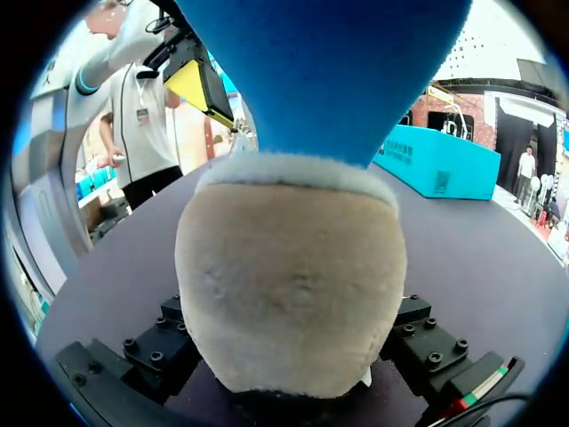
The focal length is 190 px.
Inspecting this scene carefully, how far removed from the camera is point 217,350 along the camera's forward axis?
42 mm

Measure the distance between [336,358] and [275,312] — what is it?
0.024m

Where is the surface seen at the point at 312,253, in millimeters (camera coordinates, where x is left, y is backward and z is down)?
(-4, -45, 9)

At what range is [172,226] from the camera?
9.88 inches

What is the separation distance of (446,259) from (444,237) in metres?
0.054

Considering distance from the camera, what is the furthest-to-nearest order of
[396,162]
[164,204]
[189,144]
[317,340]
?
[189,144]
[396,162]
[164,204]
[317,340]

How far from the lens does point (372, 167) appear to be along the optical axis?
0.522m

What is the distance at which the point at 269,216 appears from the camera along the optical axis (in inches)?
1.83

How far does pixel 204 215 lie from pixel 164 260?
198 mm

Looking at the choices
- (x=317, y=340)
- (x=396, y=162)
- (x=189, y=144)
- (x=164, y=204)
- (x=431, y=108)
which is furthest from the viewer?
(x=431, y=108)

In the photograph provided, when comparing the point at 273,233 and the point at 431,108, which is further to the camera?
the point at 431,108

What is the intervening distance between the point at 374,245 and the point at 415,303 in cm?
5.4

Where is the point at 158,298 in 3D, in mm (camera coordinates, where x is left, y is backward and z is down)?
(133, -132, 77)

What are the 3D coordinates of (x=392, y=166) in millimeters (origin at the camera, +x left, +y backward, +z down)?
(-262, -453, -143)

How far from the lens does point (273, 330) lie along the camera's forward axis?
4.2 centimetres

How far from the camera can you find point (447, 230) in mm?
214

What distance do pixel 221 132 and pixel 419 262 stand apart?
5.008 m

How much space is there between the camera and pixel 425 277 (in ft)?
0.485

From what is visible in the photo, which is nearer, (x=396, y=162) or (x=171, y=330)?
(x=171, y=330)

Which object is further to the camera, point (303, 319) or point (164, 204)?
point (164, 204)

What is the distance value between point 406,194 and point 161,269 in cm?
43.0

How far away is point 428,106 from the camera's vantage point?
165.08 inches

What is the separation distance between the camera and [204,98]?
0.204 feet
